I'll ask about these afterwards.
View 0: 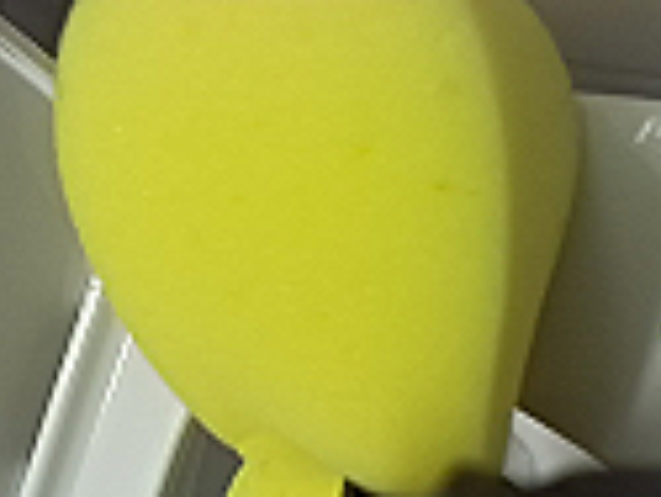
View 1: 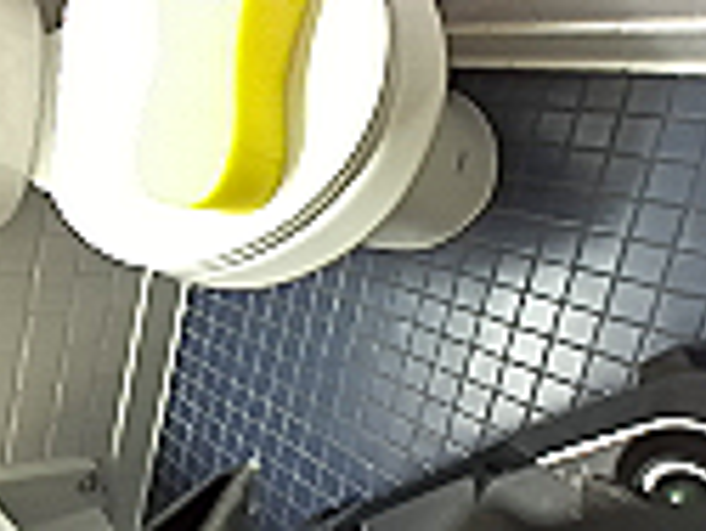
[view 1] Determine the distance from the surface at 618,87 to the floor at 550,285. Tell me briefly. Best guess: 270 mm.
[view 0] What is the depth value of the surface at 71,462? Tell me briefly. Maybe 240 mm.
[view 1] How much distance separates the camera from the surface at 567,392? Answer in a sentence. That's 676 mm.
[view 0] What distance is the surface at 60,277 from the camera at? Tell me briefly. Around 242 mm.
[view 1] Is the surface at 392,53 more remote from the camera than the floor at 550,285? no
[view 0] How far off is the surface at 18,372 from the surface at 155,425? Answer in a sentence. That's roughly 85 mm.
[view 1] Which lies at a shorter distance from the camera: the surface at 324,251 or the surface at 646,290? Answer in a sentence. The closer one is the surface at 324,251.
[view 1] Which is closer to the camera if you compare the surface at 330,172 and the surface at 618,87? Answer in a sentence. The surface at 330,172 is nearer.
